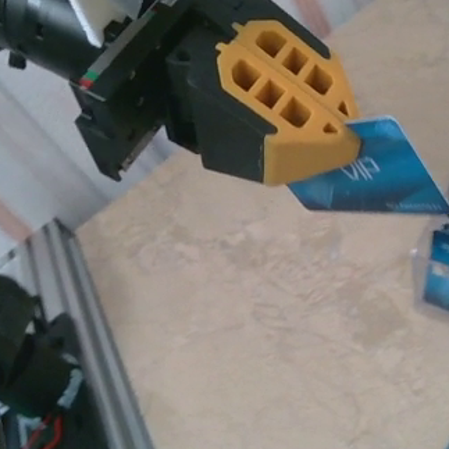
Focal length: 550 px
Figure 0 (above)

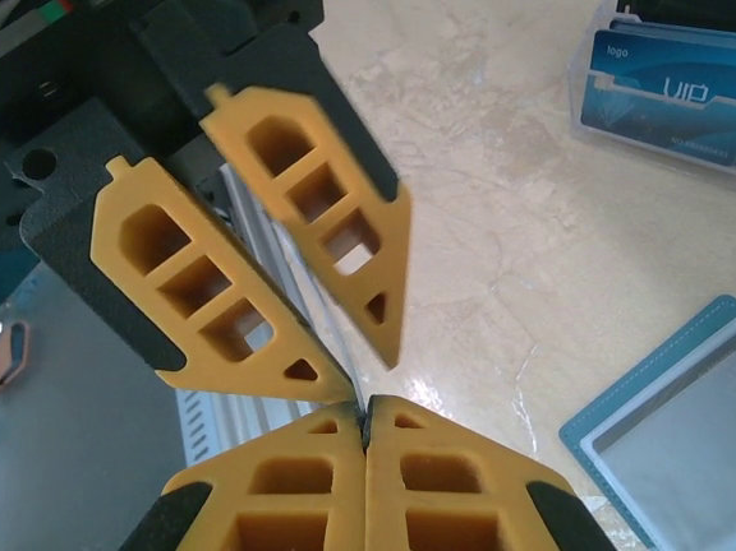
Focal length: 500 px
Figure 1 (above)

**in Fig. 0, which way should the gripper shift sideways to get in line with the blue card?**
right

